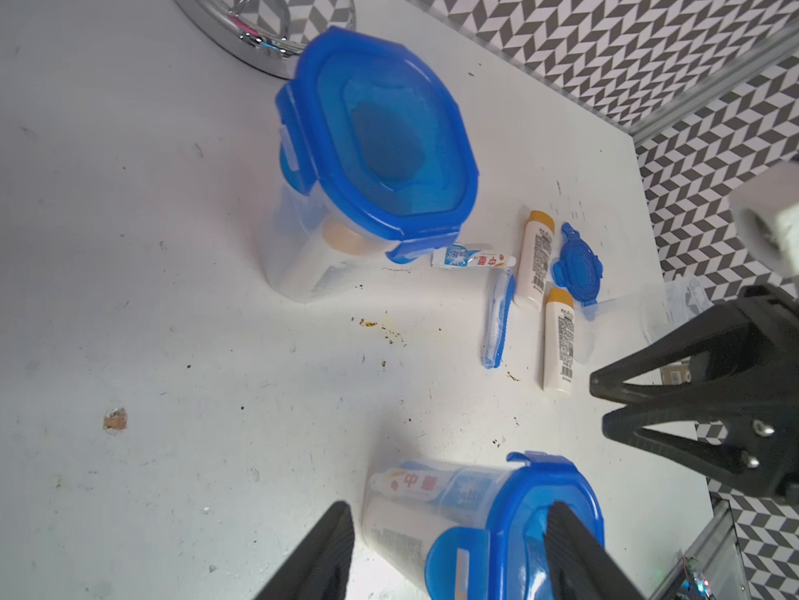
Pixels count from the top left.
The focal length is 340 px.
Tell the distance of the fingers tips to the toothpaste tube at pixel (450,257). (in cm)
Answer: 26.6 centimetres
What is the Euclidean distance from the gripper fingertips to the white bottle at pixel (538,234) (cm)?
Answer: 36.6 centimetres
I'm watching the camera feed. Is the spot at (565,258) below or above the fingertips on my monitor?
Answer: above
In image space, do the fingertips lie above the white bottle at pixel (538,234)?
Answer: no
